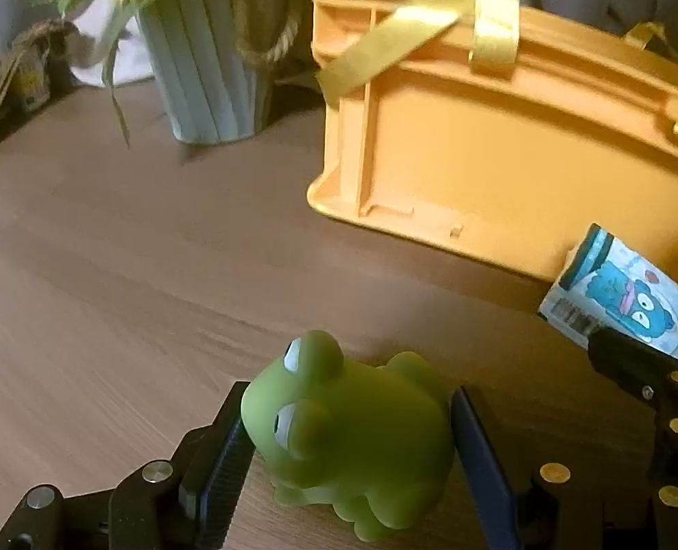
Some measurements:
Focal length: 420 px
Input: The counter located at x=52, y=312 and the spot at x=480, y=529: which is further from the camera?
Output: the counter located at x=52, y=312
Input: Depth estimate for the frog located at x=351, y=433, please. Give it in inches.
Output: 3.5 in
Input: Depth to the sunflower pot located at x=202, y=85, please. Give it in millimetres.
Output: 308 mm
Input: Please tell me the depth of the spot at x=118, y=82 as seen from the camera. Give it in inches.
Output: 19.7 in
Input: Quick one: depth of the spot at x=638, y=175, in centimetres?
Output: 17.4 cm
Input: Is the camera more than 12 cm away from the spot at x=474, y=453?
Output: no
